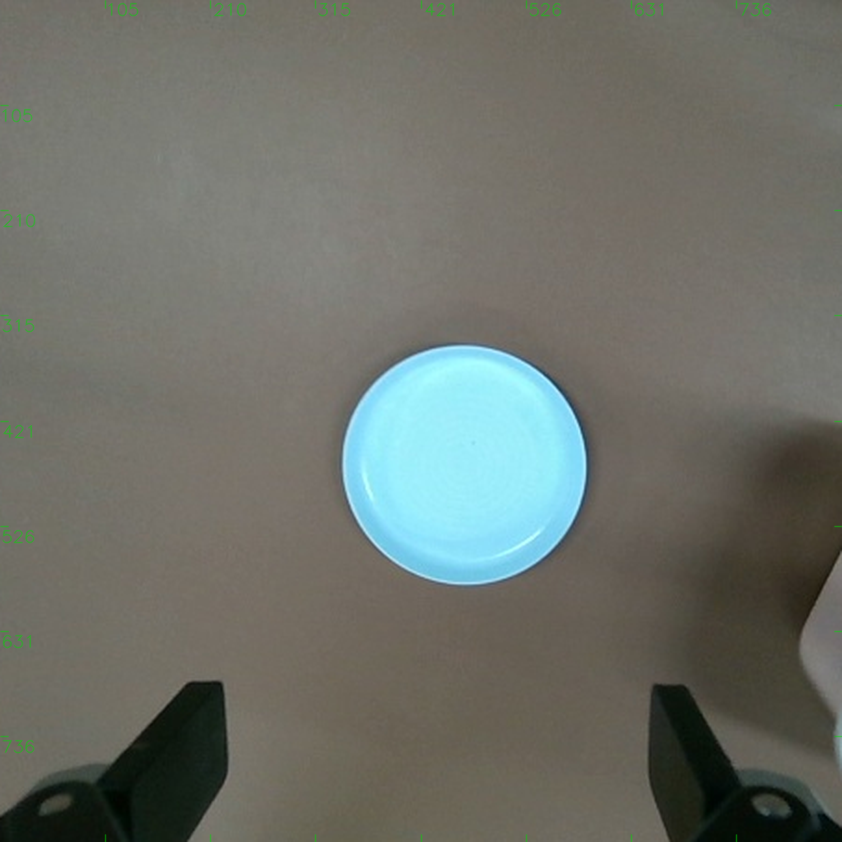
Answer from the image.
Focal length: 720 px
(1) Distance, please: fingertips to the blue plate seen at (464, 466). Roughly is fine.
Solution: 40 cm
